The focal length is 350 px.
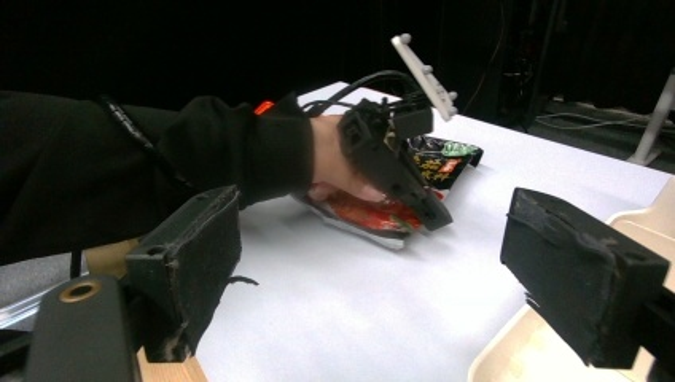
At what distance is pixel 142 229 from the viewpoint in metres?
0.281

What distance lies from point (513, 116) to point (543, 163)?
4.795ft

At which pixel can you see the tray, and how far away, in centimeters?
(635,215), 26.7 centimeters

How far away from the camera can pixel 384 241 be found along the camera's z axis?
1.100 ft

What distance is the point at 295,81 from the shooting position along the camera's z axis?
1463mm

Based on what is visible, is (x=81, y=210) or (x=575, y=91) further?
(x=575, y=91)

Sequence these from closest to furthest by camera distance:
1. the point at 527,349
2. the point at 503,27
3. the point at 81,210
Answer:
the point at 527,349
the point at 81,210
the point at 503,27

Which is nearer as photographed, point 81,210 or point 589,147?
point 81,210

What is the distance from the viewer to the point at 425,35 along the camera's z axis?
145.8cm

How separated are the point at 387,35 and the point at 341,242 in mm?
1433

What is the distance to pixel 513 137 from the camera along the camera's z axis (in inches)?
19.50

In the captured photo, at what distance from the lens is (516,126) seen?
68.73 inches

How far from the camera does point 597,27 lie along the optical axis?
1737 millimetres

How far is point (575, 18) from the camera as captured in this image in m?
1.788

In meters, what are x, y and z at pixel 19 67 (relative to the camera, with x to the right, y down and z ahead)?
(-0.795, -0.308, 0.864)

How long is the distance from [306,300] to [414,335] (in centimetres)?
9.4

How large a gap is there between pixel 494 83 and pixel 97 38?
1496mm

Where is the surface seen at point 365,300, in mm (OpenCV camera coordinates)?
(24, 92, 292)
